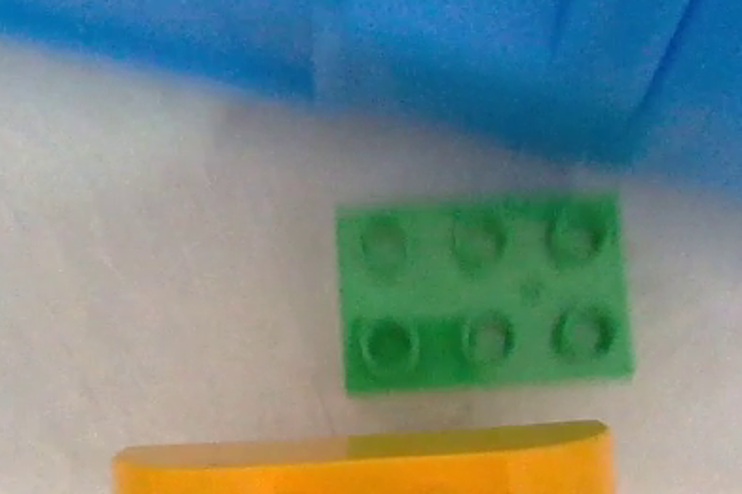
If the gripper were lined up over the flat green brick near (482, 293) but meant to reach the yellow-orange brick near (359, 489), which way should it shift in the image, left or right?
left
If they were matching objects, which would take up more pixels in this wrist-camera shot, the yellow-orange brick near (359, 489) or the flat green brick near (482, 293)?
the yellow-orange brick
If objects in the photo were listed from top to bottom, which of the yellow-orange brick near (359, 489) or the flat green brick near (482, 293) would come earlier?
the flat green brick
